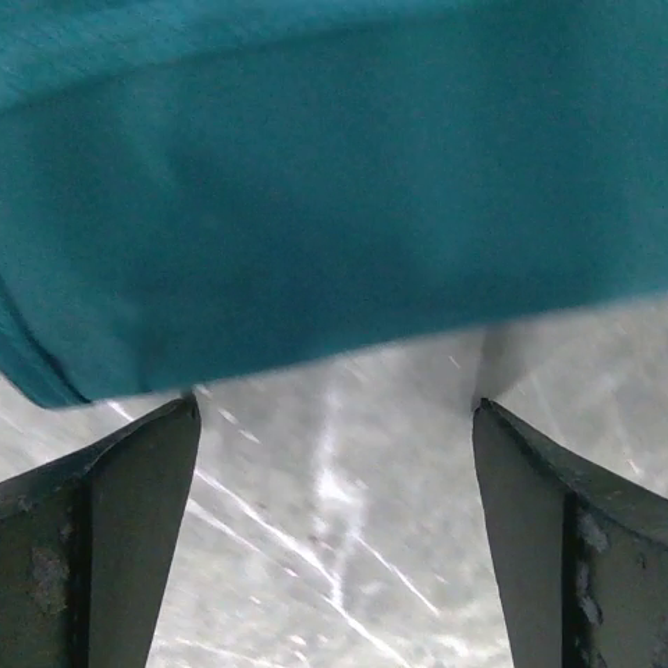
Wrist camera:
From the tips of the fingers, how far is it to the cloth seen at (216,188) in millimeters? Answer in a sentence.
It measures 68 mm.
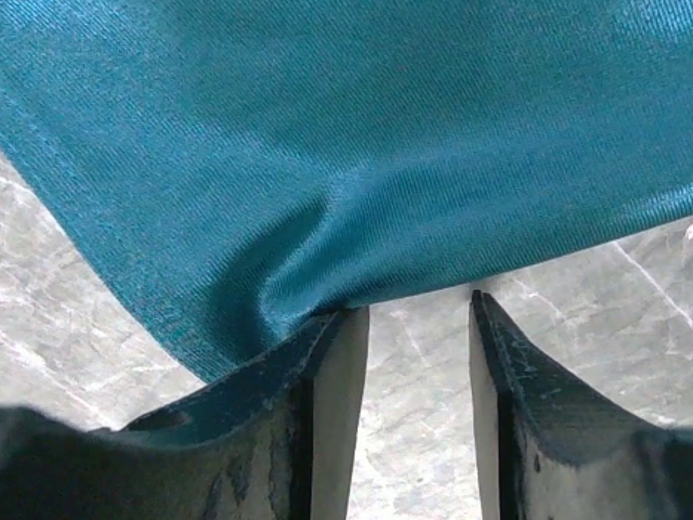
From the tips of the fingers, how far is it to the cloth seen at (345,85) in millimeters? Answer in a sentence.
It measures 58 mm.
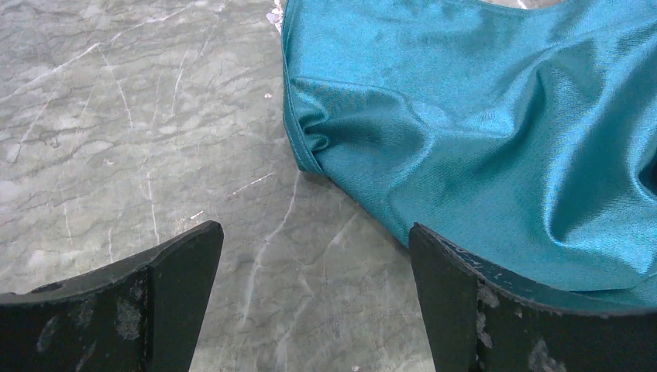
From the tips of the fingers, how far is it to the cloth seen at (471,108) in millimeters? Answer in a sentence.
It measures 126 mm.
